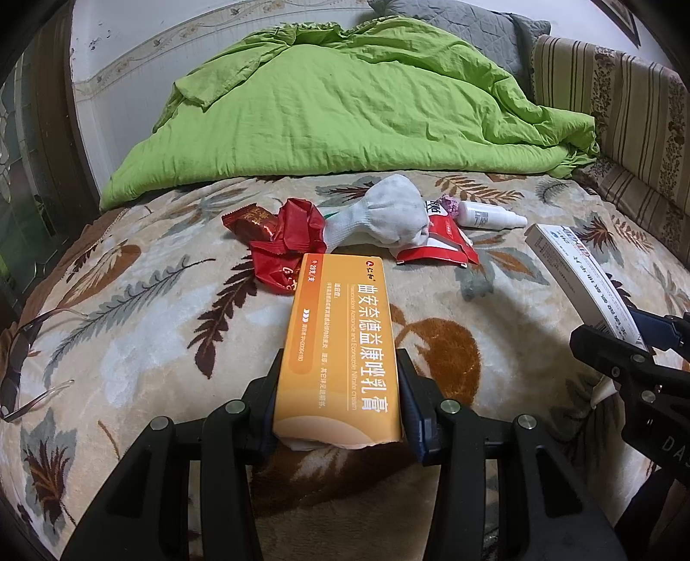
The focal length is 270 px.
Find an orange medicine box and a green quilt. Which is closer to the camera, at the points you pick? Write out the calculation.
Orange medicine box: at (336, 396), depth: about 8.7 cm
Green quilt: at (382, 94), depth: about 45.1 cm
Comparison: 8.7 < 45.1
Closer: orange medicine box
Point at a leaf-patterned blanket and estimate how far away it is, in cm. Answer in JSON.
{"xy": [173, 335], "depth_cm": 16.5}
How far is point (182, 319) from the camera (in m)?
0.178
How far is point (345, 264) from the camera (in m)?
0.140
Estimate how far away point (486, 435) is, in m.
0.064
